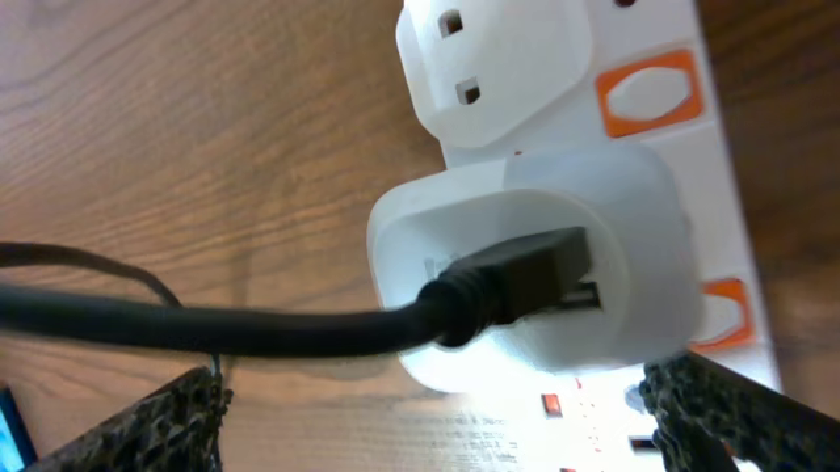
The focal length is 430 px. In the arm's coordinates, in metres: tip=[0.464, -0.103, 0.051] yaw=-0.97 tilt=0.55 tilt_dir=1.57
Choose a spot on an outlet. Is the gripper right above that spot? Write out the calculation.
Outlet: at (494, 53)
Spot straight below the gripper: (428, 377)
Gap right in the image ≈ 0.008 m
Gap up in the image ≈ 0.078 m
Image right, in the arm's axes = (cos(yaw), sin(yaw)) = (cos(-0.97), sin(-0.97)) = (0.565, -0.825)
Image up, in the arm's axes = (-sin(yaw), cos(yaw)) = (0.825, 0.565)
Move = gap right × image right + gap up × image up = 0.008 × (0.565, -0.825) + 0.078 × (0.825, 0.565) = (0.069, 0.037) m
Goal = tip + move = (0.464, -0.103) + (0.069, 0.037) = (0.533, -0.066) m
Distance to move = √(0.069² + 0.037²) = 0.078 m
Lined up (within 0.02 m)? 0.078 ≥ 0.02, so no
